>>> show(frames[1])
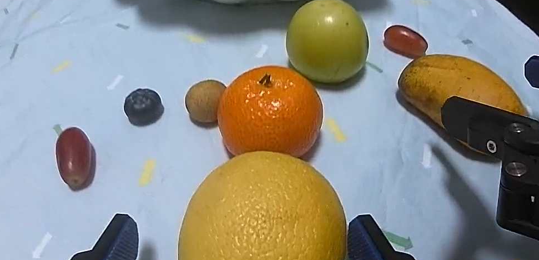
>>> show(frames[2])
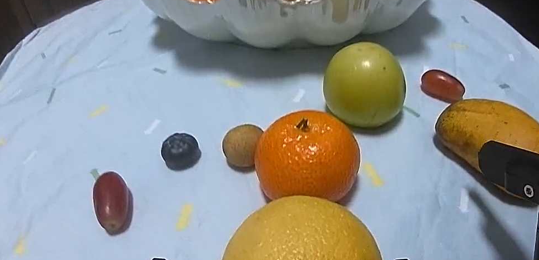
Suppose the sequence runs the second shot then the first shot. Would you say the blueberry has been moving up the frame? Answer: yes
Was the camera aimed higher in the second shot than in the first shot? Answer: yes
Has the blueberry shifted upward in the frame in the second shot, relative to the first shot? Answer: no
